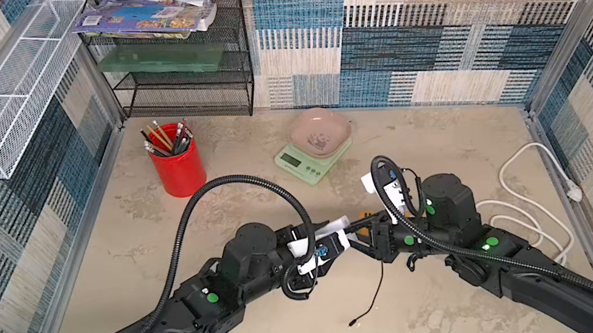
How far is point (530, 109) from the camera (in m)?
1.25
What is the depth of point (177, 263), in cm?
56.9
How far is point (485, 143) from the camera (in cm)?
115.2
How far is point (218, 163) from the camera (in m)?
1.12
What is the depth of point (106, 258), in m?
0.97
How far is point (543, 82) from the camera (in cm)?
121.5
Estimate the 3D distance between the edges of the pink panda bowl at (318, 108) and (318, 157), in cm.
13.5
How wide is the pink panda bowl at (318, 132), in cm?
15.7
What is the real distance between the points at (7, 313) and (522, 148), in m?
1.20
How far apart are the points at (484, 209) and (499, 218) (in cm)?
3.8
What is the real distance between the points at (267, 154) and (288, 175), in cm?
10.4
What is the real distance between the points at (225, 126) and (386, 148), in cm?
44.2
